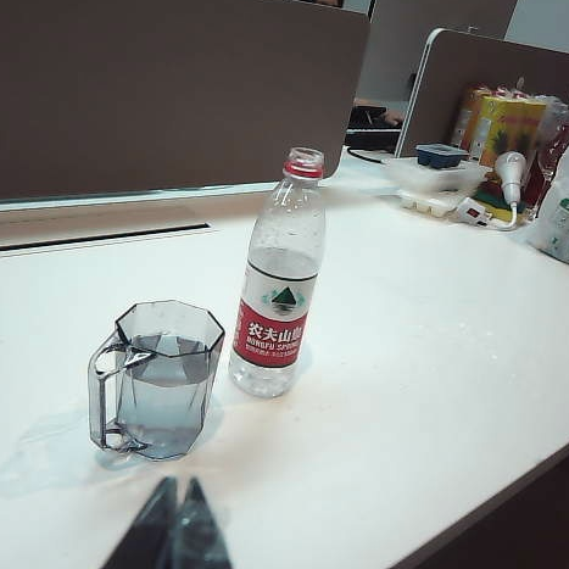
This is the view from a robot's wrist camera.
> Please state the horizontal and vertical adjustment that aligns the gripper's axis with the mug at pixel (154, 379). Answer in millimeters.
You'd move 50 mm to the left and 175 mm down.
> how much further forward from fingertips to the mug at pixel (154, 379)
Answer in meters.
0.244 m ahead.
